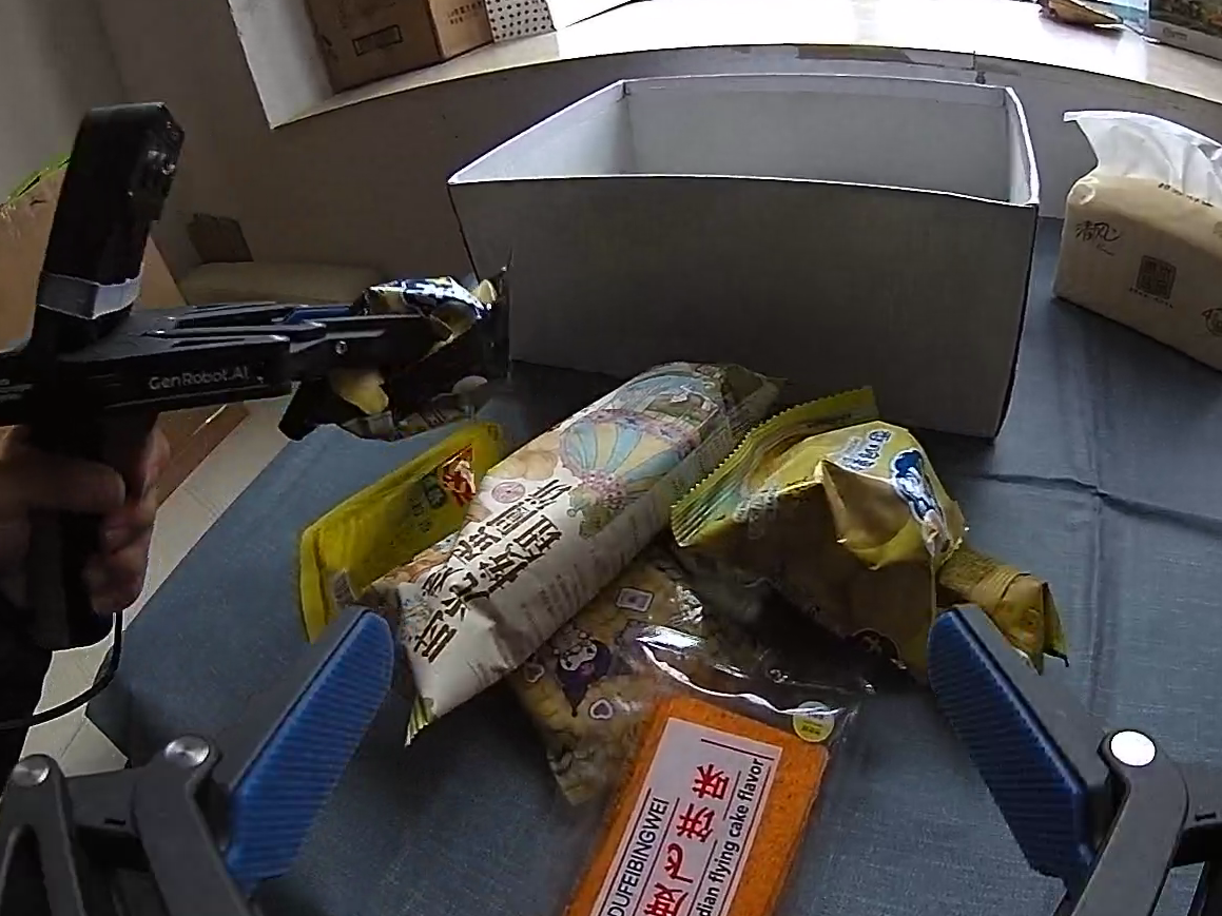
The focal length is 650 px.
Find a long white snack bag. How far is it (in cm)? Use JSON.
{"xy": [550, 531], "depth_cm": 20.4}
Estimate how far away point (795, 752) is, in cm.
17.7
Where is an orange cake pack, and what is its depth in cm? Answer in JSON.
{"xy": [687, 879], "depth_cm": 15.3}
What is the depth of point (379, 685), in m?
0.098
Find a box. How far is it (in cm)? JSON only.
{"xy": [751, 268], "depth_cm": 27.8}
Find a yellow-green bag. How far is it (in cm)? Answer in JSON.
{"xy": [835, 521], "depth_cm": 19.0}
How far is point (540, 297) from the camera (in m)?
0.350
